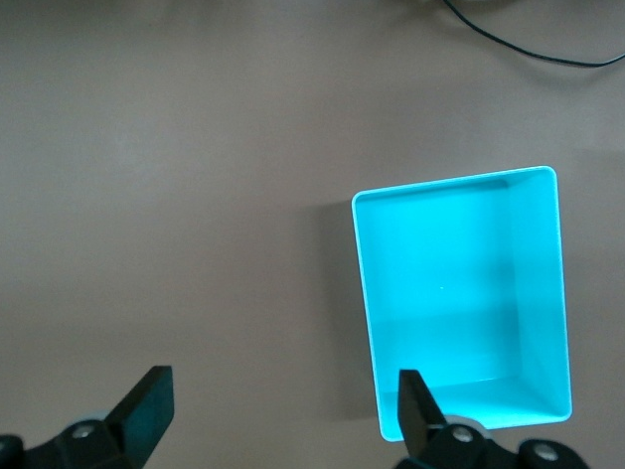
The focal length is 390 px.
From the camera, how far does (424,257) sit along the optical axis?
562 mm

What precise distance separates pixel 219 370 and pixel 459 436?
540mm

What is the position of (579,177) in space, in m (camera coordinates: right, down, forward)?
(0.384, -0.082, 0.545)

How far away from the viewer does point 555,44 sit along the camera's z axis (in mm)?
527

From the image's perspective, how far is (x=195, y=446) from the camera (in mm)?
601

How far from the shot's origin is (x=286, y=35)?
1.755ft

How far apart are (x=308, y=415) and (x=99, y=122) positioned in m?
0.536

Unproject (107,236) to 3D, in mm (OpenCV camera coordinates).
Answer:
(-304, 4, 570)

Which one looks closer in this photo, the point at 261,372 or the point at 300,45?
the point at 300,45

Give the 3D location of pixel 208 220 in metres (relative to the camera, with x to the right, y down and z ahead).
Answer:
(-0.153, -0.021, 0.564)

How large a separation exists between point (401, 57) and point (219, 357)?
51.3cm

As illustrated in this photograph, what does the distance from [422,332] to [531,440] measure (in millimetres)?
496

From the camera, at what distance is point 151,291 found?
1.892 feet

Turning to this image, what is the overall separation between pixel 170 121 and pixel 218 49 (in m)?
0.122

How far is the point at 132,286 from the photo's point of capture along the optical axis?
0.577 m

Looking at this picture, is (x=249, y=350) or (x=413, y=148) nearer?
(x=413, y=148)

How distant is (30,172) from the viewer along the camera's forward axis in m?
0.563

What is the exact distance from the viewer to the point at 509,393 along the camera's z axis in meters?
0.543

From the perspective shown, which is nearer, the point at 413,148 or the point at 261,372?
the point at 413,148

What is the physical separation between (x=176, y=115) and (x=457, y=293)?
1.588ft

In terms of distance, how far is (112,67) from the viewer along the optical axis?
0.545 m
